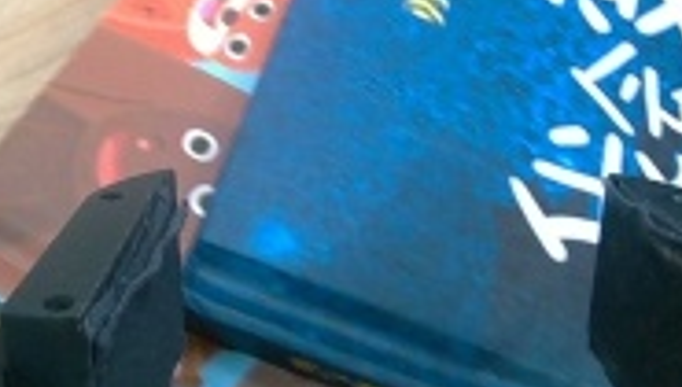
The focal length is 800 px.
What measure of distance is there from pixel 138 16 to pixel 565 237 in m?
0.08

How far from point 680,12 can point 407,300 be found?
0.09 m

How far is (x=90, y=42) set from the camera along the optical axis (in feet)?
0.42

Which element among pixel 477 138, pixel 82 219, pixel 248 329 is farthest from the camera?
pixel 477 138

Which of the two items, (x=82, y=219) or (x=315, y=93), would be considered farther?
(x=315, y=93)

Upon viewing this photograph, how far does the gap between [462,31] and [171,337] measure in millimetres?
80

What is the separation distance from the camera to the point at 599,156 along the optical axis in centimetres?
13.8

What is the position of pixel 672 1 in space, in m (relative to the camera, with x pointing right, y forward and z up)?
(0.065, 0.161, 0.038)

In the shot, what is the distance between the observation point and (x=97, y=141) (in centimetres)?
12.1

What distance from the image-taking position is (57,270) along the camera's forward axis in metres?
0.07

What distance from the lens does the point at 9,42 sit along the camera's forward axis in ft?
0.48

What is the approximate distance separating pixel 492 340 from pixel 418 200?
0.078 ft

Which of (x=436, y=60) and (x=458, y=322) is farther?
(x=436, y=60)

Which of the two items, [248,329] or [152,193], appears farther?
[248,329]

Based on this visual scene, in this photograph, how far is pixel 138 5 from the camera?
5.26 inches

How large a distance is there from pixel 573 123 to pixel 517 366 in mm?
46

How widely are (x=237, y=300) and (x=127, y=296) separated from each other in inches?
1.47

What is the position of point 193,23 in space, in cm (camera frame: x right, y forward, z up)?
(-2.5, 13.5, 2.9)

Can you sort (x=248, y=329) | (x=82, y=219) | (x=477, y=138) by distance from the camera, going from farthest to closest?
(x=477, y=138)
(x=248, y=329)
(x=82, y=219)

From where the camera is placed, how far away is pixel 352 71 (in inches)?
5.17

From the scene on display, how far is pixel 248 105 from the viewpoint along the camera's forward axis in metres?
0.12

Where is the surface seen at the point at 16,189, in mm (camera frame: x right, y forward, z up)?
(-47, 114, 1)

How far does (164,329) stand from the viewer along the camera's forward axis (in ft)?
0.28
